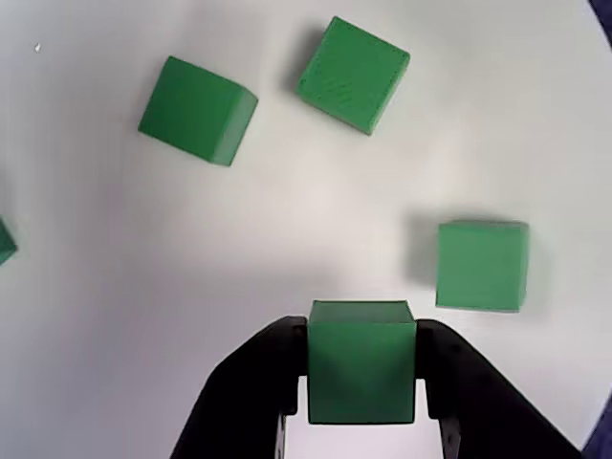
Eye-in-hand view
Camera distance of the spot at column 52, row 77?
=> ~141 millimetres
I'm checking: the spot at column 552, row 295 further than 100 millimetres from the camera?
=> Yep
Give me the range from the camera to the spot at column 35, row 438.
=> ~158 millimetres
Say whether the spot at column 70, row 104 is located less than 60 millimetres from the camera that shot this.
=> Nope
